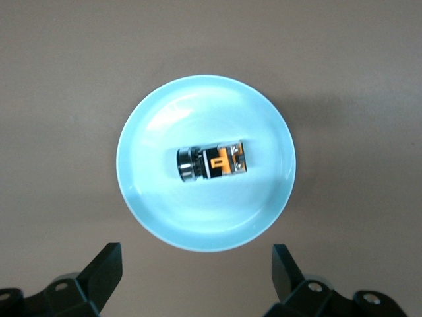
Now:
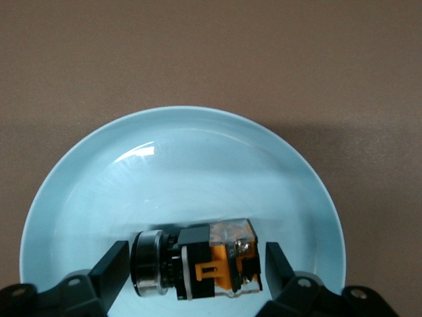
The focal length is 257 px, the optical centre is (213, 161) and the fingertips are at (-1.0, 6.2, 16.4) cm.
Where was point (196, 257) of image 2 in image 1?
[211, 155]
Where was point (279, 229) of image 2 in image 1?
[259, 145]
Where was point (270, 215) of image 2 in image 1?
[253, 137]
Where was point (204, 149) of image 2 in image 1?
[215, 100]
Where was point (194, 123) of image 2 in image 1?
[209, 86]
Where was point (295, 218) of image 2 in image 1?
[268, 139]
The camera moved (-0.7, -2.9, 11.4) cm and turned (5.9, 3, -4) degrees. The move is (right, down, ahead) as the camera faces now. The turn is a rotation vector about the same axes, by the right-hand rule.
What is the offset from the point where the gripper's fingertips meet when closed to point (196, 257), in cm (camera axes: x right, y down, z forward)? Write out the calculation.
Same point in image 1: (211, 155)
Lens distortion: small
Without the rotation = (211, 155) rotated by (-5.9, -3, 4) degrees = (197, 181)
Parallax in y = 181 − 257 = -76 px
Pixels from centre = 181 − 161 = 20 px
Depth = (focal length × move down − pixels from centre × move ahead) / parallax = (257 × (-2.9) − 20 × 11.4) / (-76) = (-745.3 − 228) / (-76) = -973.3 / (-76) = 12.8 cm
Right of the camera = (x − centre x) × depth / focal length = (196 − 213) × 12.8 / 257 = -0.8 cm
Down from the camera = (y − centre y) × depth / focal length = (257 − 161) × 12.8 / 257 = 4.8 cm
Offset = (right, down, depth) − fingertips = (-0.8, 4.8, 12.8) − (-1.0, 6.2, 16.4) = (0.2, -1.4, -3.6) cm
If I closed now, would that point be between the fingertips? maybe
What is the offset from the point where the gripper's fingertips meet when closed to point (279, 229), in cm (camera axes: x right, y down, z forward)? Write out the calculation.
Same point in image 1: (259, 145)
Lens distortion: small
Without the rotation = (259, 145) rotated by (-5.9, -3, 4) degrees = (245, 174)
Parallax in y = 174 − 229 = -55 px
Pixels from centre = 174 − 161 = 13 px
Depth = (focal length × move down − pixels from centre × move ahead) / parallax = (257 × (-2.9) − 13 × 11.4) / (-55) = (-745.3 − 148.2) / (-55) = -893.5 / (-55) = 16.2 cm
Right of the camera = (x − centre x) × depth / focal length = (279 − 213) × 16.2 / 257 = 4.2 cm
Down from the camera = (y − centre y) × depth / focal length = (229 − 161) × 16.2 / 257 = 4.3 cm
Offset = (right, down, depth) − fingertips = (4.2, 4.3, 16.2) − (-1.0, 6.2, 16.4) = (5.2, -1.9, -0.2) cm
If I closed now, would that point be between the fingertips? no
